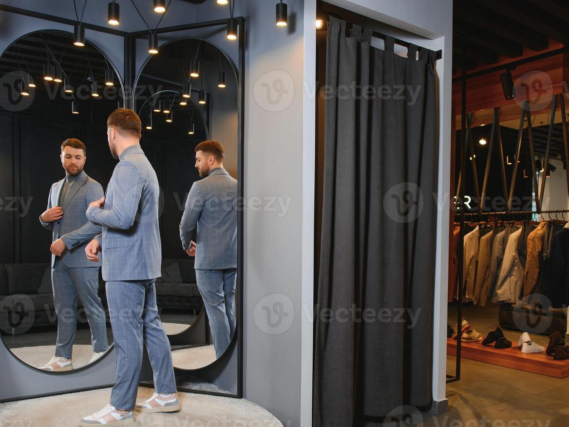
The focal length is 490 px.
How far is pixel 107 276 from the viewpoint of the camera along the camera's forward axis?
2.75 meters

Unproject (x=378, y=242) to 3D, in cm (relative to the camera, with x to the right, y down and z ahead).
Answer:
(60, 18, 311)

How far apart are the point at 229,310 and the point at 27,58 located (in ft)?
6.57

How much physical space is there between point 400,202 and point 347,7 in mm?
1283

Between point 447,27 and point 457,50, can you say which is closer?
point 447,27

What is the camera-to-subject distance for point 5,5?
3.09 meters

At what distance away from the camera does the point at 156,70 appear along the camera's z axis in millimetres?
3366

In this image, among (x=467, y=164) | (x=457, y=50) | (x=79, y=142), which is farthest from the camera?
(x=467, y=164)

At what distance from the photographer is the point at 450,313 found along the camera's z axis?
8987mm

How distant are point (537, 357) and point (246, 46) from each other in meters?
4.04

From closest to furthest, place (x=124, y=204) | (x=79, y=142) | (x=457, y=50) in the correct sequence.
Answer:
(x=124, y=204), (x=79, y=142), (x=457, y=50)

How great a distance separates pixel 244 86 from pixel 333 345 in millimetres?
1739

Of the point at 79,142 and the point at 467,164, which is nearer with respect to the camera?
the point at 79,142

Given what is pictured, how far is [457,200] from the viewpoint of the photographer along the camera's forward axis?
5638 millimetres

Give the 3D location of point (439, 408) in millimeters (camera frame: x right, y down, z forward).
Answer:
(1103, 1387, 3450)

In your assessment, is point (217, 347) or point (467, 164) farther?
point (467, 164)

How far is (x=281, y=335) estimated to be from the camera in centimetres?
293

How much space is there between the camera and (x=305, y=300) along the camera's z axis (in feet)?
9.21

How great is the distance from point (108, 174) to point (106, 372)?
132cm

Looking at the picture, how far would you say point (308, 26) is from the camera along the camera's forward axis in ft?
9.31

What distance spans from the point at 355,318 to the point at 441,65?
192 cm

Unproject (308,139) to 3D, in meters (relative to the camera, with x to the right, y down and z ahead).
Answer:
(0.14, -0.43, 2.83)

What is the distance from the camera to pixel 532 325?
6.38 meters
